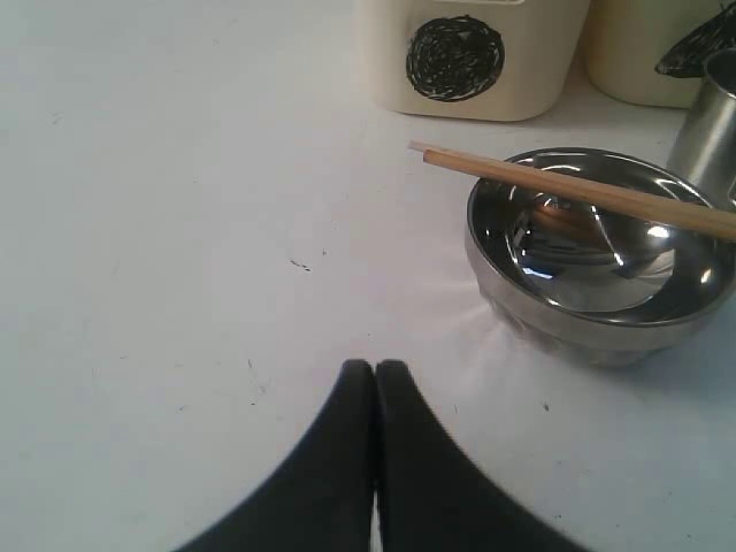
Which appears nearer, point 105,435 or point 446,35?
point 105,435

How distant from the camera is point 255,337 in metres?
0.290

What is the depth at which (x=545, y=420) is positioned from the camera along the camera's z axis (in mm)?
254

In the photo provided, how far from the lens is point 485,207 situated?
276mm

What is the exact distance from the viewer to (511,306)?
240 mm

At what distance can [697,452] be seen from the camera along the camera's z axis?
243mm

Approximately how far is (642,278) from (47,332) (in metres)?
0.294

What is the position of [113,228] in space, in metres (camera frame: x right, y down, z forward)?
(-0.156, -0.014, 0.352)

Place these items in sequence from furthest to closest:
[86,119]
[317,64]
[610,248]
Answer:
[317,64] → [86,119] → [610,248]

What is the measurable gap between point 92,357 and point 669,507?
267 millimetres

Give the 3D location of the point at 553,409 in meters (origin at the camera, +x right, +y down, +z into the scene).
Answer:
(0.085, 0.072, 0.258)

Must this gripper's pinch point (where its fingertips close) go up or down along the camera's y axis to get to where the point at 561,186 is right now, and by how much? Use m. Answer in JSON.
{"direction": "up", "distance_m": 0.059}

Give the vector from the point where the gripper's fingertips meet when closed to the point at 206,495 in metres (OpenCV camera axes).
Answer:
(-0.067, 0.068, 0.114)

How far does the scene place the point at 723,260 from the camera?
23.9 centimetres

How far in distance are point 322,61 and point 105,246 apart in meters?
0.270

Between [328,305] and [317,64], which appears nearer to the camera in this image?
[328,305]

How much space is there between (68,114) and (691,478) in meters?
0.474

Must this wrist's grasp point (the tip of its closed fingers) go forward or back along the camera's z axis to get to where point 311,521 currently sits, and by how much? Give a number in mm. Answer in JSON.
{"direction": "back", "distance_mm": 56}

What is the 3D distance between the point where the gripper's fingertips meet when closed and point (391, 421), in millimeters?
30

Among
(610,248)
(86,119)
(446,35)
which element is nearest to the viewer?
(610,248)

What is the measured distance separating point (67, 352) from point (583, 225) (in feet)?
0.867

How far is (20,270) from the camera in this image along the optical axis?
0.327 metres

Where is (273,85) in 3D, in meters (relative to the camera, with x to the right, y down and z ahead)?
(-0.080, -0.140, 0.484)

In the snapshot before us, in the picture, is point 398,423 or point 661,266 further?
point 661,266

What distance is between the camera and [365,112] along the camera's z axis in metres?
0.449

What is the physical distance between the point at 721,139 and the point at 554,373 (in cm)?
17.8

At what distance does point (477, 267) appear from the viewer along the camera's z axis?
0.822ft
